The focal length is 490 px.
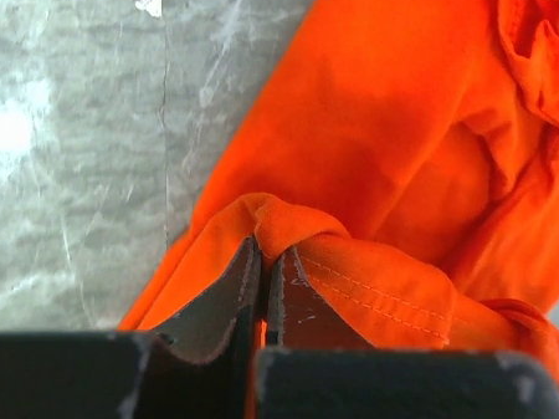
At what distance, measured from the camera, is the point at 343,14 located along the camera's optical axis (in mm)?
167

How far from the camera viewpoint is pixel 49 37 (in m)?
0.150

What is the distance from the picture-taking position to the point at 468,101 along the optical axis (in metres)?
0.189

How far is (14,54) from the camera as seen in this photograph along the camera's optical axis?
0.489 ft

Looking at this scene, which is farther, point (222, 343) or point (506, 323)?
point (506, 323)

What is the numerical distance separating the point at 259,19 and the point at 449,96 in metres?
0.078

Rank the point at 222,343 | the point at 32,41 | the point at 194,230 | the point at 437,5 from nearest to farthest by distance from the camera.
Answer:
the point at 222,343 → the point at 32,41 → the point at 437,5 → the point at 194,230

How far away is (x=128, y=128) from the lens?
171 millimetres

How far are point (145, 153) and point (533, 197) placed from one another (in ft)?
0.561

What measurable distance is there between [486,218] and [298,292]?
0.161 meters

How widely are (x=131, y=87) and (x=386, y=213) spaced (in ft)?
0.375

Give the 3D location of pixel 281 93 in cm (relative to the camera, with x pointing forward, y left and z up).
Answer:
(17.7, -0.1, 4.2)

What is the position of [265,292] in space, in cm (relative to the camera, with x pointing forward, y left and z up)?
(10.8, 0.3, -1.8)

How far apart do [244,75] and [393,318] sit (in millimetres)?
99

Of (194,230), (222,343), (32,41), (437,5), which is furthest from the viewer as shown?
(194,230)

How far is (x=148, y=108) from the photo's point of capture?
16.9 centimetres

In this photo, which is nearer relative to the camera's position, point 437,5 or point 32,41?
point 32,41

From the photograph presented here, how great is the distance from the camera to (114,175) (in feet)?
0.583

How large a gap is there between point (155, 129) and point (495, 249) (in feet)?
0.551

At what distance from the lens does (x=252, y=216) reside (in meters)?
0.161

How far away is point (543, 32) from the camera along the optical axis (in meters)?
0.171

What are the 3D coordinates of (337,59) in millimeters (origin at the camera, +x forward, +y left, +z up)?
(173, -21, 54)
